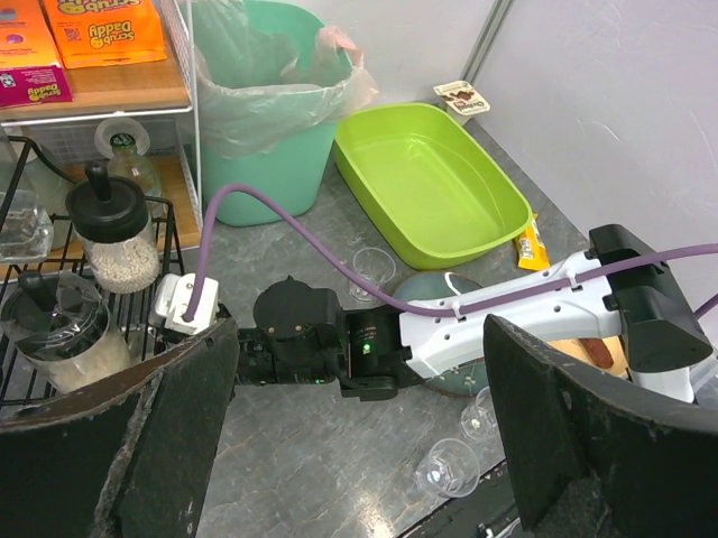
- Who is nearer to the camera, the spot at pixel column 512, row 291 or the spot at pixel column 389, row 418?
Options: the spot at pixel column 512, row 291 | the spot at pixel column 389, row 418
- the spot at pixel column 512, row 291
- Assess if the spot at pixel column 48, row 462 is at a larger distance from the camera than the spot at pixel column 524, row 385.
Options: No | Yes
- No
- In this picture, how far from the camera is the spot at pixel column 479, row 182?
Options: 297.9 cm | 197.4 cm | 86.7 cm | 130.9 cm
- 86.7 cm
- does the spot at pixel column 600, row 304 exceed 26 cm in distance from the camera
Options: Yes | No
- Yes
